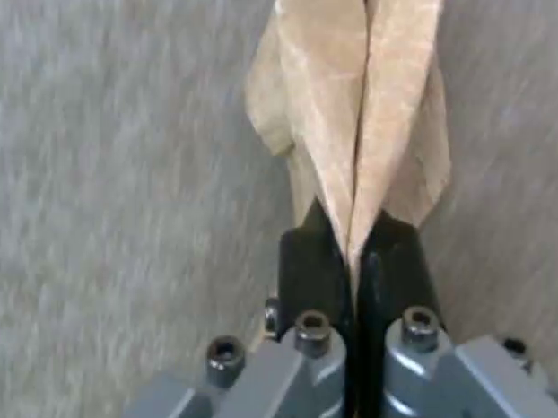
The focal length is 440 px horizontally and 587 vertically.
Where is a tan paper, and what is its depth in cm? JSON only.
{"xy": [346, 82], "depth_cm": 11.8}
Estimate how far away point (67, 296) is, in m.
0.152
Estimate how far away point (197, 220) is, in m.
0.150
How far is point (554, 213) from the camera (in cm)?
13.3
